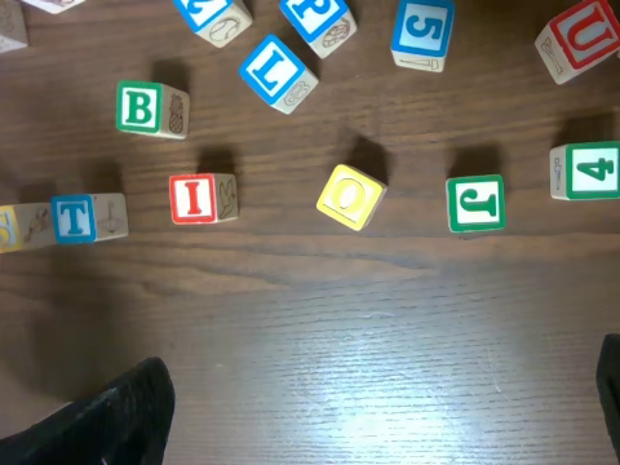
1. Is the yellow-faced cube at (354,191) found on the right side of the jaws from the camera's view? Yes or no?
No.
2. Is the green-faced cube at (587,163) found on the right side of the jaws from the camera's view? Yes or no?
Yes.
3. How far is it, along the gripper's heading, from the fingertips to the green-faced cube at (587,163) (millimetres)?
145 millimetres.
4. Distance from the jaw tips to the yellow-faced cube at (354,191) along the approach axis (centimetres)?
15.5 centimetres.
